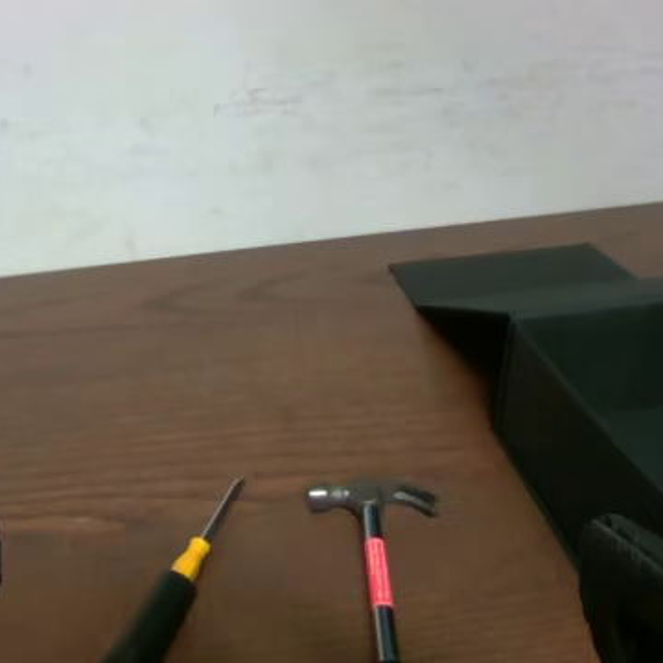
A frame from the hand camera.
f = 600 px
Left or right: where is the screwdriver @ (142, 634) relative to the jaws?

left

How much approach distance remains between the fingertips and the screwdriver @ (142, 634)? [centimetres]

10 centimetres

